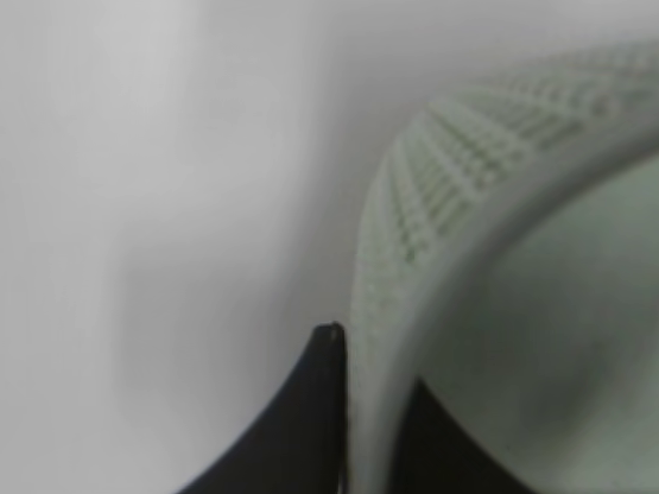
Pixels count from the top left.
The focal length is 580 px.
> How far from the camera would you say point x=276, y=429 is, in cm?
~8.2cm.
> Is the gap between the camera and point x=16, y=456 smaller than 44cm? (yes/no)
Yes.
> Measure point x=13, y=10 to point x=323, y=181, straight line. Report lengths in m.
~0.081m.
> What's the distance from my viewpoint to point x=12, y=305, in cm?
~16.3cm.
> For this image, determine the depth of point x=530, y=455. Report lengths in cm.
~17.3cm.
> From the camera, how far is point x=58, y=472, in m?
~0.190m.
